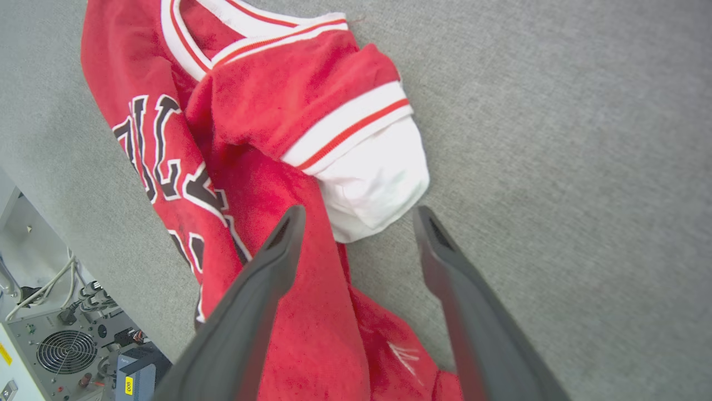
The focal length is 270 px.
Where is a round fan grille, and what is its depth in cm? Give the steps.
Location: (67, 351)
Edges: (67, 330), (67, 373)
Size in the image = 373 - 330 = 43 px
Real size: about 9.4 cm
Depth = focal length * real size / size in the image = 270 * 9.4 / 43 = 59.0 cm
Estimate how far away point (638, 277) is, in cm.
13.0
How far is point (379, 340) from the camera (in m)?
0.15
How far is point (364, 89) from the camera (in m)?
0.13
